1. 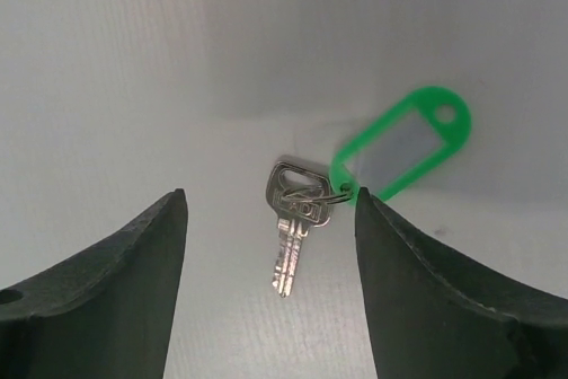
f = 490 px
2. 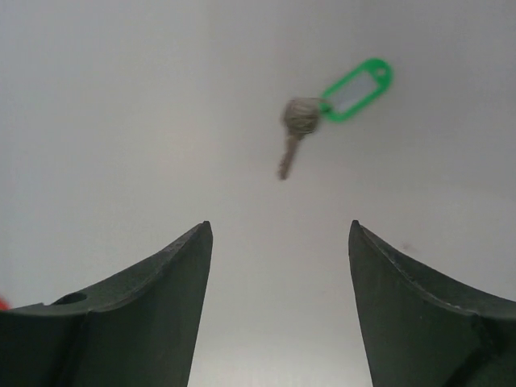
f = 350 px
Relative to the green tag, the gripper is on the left.
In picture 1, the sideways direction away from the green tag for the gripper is left.
